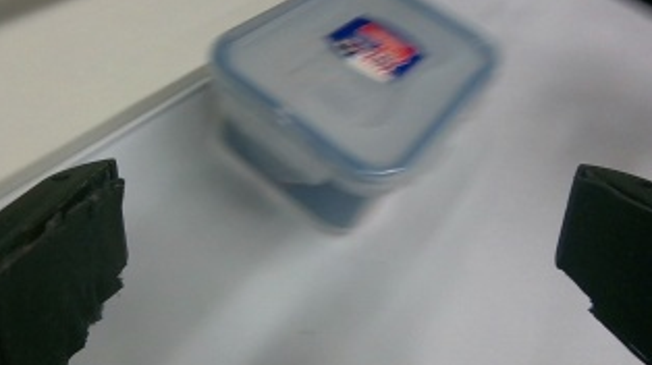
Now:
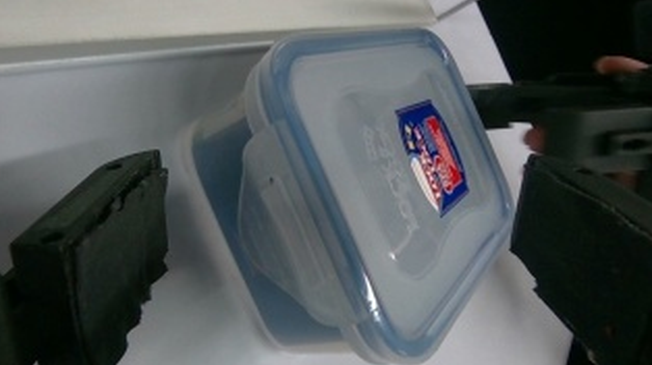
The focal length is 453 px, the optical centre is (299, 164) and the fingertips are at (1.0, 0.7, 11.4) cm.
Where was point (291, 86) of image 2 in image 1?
[230, 62]
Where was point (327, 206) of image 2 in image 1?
[279, 113]
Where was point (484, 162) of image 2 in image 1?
[441, 29]
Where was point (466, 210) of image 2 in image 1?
[433, 68]
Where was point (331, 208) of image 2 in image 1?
[283, 116]
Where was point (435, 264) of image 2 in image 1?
[402, 113]
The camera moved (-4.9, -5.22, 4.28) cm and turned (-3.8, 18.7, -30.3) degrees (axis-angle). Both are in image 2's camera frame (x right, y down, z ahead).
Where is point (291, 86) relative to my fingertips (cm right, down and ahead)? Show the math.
Same point in image 1: (230, 62)
Lens distortion: small
Corrected for the turn = (230, 62) rotated by (3.8, -18.7, 30.3) degrees = (149, -44)
Shift in x = 149 − 291 = -142 px
Pixels from centre = 149 − 299 = -150 px
Depth = (focal length × move right − pixels from centre × move ahead) ÷ shift = (453 × (-4.9) − (-150) × 4.28) ÷ (-142) = (-2219.7 − (-642)) ÷ (-142) = -1577.7 ÷ (-142) = 11.1 cm
Right of the camera = (x − centre x) × depth ÷ focal length = (291 − 299) × 11.1 ÷ 453 = -0.2 cm
Down from the camera = (y − centre y) × depth ÷ focal length = (86 − 164) × 11.1 ÷ 453 = -1.9 cm
Offset = (right, down, depth) − fingertips = (-0.2, -1.9, 11.1) − (1.0, 0.7, 11.4) = (-1.2, -2.6, -0.3) cm
Is that point where the fingertips would close? no
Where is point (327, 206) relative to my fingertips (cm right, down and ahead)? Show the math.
Same point in image 1: (279, 113)
Lens distortion: small
Corrected for the turn = (279, 113) rotated by (3.8, -18.7, 30.3) degrees = (169, 36)
Shift in y = 36 − 206 = -170 px
Pixels from centre = 36 − 164 = -128 px
Depth = (focal length × move down − pixels from centre × move ahead) ÷ shift = (453 × (-5.22) − (-128) × 4.28) ÷ (-170) = (-2364.66 − (-547.84)) ÷ (-170) = -1816.82 ÷ (-170) = 10.7 cm
Right of the camera = (x − centre x) × depth ÷ focal length = (327 − 299) × 10.7 ÷ 453 = 0.7 cm
Down from the camera = (y − centre y) × depth ÷ focal length = (206 − 164) × 10.7 ÷ 453 = 1.0 cm
Offset = (right, down, depth) − fingertips = (0.7, 1.0, 10.7) − (1.0, 0.7, 11.4) = (-0.3, 0.3, -0.7) cm
Is that point where the fingertips would close? yes
